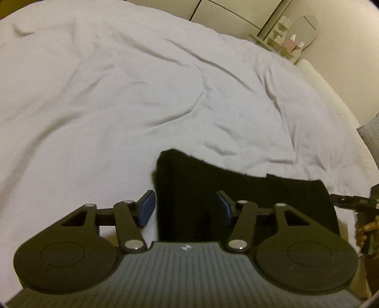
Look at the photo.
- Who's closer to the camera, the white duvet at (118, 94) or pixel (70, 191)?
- pixel (70, 191)
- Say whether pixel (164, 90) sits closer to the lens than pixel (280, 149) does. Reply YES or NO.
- YES
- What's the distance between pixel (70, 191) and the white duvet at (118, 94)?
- 8 inches
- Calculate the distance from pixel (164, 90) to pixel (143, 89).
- 2 inches
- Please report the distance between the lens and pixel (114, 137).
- 9 inches
